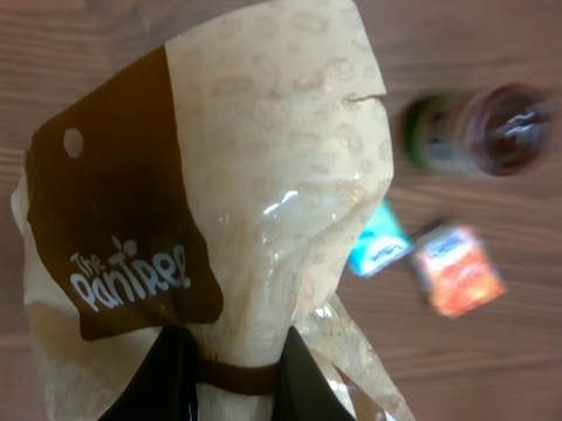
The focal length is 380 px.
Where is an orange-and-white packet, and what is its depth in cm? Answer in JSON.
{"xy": [460, 278], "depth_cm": 33.7}
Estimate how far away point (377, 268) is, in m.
0.329
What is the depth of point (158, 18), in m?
0.299
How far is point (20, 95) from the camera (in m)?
0.298
